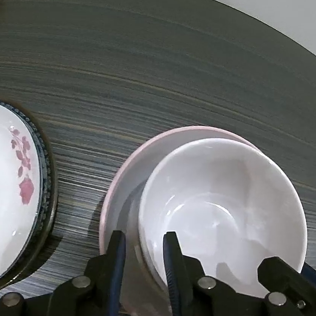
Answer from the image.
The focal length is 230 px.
> How much distance separates the camera from the white bowl located at (222, 201), in cm?
17.7 cm.
> If I'm looking through this camera, how far away is point (148, 44), in cm?
29.1 cm.
> Straight-line distance, the white bowl located at (222, 201) to point (148, 44), in cm?
22.8 cm.
> Give me the range from the camera to point (87, 162). Answer in cm.
21.6 cm.
> Roughly how far is point (183, 173) from point (30, 262) in the actual scene, in cm?
14.2 cm.
> Work out how much farther point (22, 8) lies from the camera than point (30, 262) does. Answer in cm.
11.2 cm.
> Could you check which is nearer to the camera, point (132, 55) or point (29, 137)?
Point (29, 137).
> Can you tell how far point (183, 173) is from the camera, in cm?
16.1 cm.
